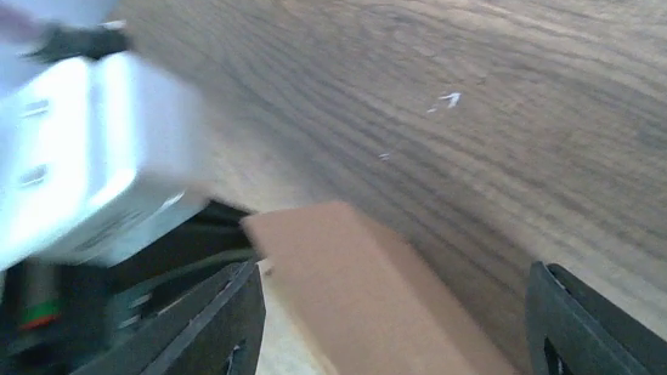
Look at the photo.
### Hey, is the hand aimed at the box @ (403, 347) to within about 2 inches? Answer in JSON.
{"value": false}

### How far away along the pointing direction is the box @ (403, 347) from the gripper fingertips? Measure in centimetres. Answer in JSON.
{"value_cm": 5.2}

